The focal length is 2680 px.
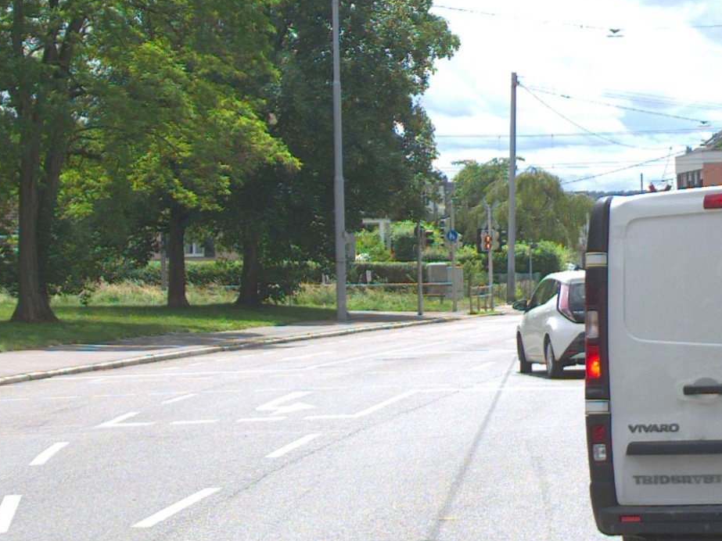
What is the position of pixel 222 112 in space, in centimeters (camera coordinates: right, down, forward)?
(-327, -372, 6357)

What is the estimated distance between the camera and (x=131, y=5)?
6317cm

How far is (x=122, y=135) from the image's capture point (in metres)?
68.4

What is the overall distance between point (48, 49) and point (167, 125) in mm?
8426

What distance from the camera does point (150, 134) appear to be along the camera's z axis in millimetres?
69701

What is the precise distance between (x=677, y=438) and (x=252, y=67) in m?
57.9

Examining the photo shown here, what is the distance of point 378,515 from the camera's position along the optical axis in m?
16.7

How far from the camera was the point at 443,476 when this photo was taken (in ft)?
64.6

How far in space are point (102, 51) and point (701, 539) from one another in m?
56.6

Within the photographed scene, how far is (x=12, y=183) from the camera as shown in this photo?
210ft

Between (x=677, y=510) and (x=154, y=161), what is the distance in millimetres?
55780

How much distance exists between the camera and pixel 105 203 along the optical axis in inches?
2848

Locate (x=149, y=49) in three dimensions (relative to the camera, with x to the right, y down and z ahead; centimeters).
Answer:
(-569, -590, 7227)

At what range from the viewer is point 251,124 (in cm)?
6504

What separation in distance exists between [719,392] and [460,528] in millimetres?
3963

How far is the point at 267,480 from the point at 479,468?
1.82m

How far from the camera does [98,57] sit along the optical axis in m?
66.0

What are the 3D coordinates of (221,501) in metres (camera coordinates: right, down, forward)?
(-0.93, 1.53, 17.91)
